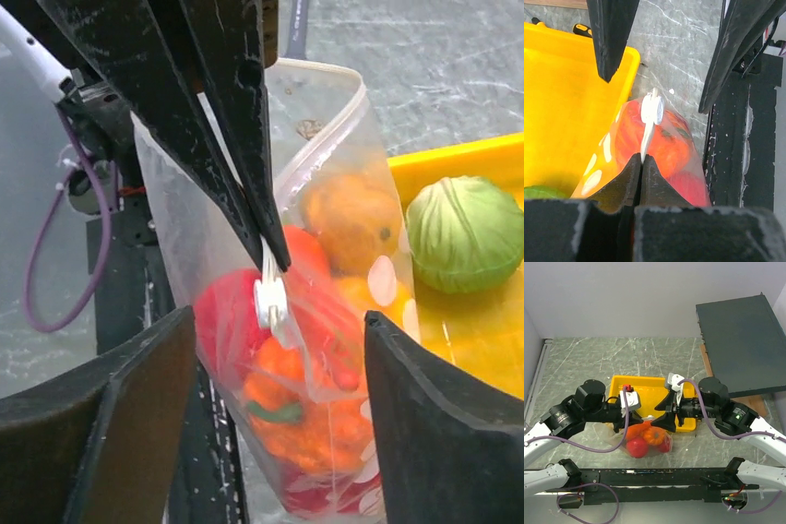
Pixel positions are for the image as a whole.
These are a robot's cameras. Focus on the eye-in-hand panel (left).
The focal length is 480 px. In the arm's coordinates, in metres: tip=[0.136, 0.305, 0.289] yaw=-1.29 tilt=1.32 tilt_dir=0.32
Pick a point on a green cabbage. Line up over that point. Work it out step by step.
Green cabbage: pixel (464, 234)
Spot straight below the gripper: (277, 320)
Offset right in the image ≈ 0.103 m
Offset up in the image ≈ 0.124 m
Image right, in the arm's axes = (cos(yaw), sin(yaw)) = (cos(-1.29), sin(-1.29)) = (0.277, -0.961)
Image up, in the arm's axes = (-sin(yaw), cos(yaw)) = (0.961, 0.277)
Move = offset right × image right + offset up × image up = 0.103 × (0.277, -0.961) + 0.124 × (0.961, 0.277) = (0.148, -0.065) m
Goal = tip + move = (0.136, 0.305) + (0.148, -0.065) = (0.284, 0.240) m
Length of the move = √(0.148² + (-0.065)²) = 0.162 m
Already lined up (within 0.02 m)? 0.162 ≥ 0.02, so no
